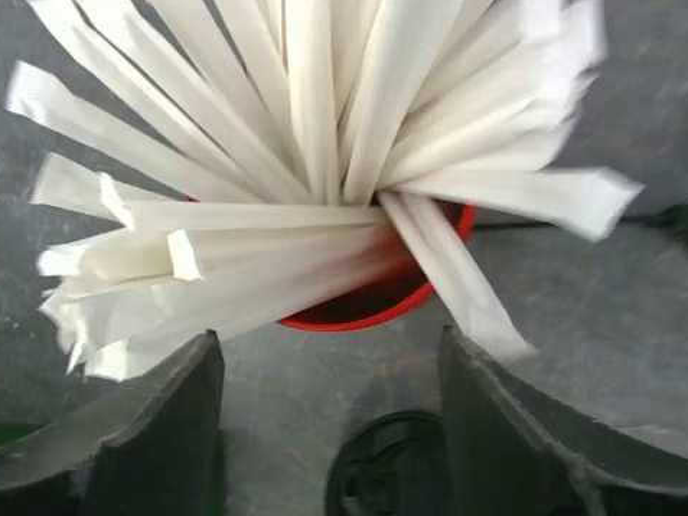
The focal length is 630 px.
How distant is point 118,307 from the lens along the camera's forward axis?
0.527 ft

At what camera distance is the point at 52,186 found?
0.168 meters

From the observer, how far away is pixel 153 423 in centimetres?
9.1

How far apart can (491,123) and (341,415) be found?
0.240 metres

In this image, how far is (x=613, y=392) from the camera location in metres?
0.343

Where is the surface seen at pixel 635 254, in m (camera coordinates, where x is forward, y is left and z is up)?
(0.347, -0.161, 0.002)

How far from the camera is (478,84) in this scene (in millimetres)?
171

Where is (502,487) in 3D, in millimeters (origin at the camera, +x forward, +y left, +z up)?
(93, -24, -35)

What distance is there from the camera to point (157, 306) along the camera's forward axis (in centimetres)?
16.8

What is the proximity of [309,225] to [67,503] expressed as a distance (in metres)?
0.156

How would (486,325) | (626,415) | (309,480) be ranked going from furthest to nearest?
(309,480) → (626,415) → (486,325)

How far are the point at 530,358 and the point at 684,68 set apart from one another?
183mm

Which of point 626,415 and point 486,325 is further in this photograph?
point 626,415

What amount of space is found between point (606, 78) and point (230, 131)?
0.250 meters

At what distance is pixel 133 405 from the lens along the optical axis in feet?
0.319

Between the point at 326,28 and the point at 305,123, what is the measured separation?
3.2 cm

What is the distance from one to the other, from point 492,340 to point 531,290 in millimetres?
207

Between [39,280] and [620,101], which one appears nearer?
[620,101]

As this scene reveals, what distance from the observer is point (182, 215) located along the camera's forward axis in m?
0.171

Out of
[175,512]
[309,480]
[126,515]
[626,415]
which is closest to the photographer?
[126,515]

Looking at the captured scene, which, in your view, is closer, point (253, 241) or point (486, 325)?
point (486, 325)

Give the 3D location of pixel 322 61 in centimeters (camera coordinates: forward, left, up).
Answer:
(18.9, 0.7, 5.9)

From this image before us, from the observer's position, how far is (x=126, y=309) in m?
0.162
